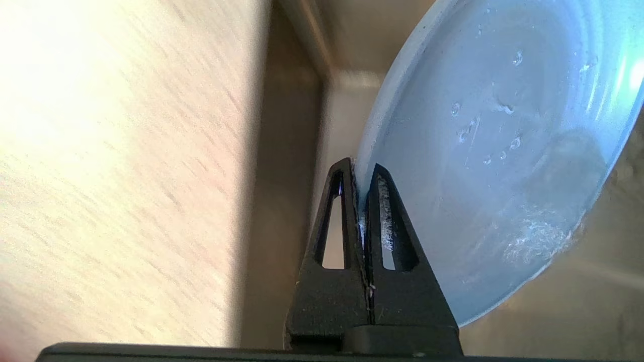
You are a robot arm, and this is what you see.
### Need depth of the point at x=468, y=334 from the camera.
408 mm

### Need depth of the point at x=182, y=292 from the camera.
196 mm

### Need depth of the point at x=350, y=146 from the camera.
385 mm

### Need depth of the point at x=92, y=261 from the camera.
200 mm

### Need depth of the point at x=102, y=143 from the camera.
192 mm

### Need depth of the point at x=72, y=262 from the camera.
202 mm

